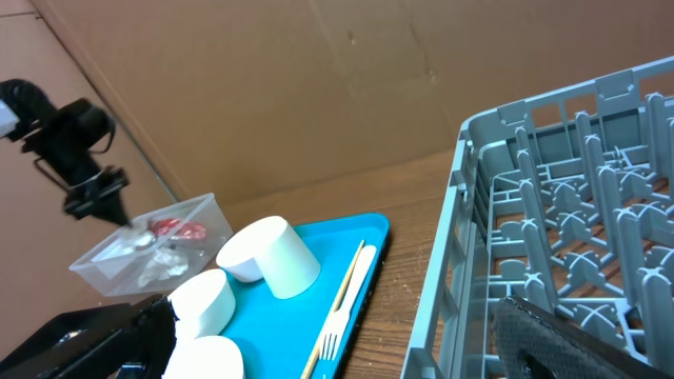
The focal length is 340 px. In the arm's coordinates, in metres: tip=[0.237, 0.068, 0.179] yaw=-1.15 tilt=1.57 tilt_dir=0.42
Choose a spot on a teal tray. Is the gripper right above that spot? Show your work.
Teal tray: at (275, 325)
Going straight down, the gripper lands: below the image
Offset right in the image: about -0.167 m
Offset up in the image: about 0.227 m
Image right, in the arm's axes = (cos(yaw), sin(yaw)) = (cos(-1.15), sin(-1.15)) = (0.408, -0.913)
Image up, in the arm's axes = (-sin(yaw), cos(yaw)) = (0.913, 0.408)
Move = offset right * image right + offset up * image up = -0.167 * (0.408, -0.913) + 0.227 * (0.913, 0.408) = (0.139, 0.245) m
Target = tip + move = (0.237, 0.068) + (0.139, 0.245) = (0.376, 0.313) m
Length of the move = sqrt(0.139^2 + 0.245^2) = 0.282 m
Lined up (within 0.02 m)? 0.282 >= 0.02, so no
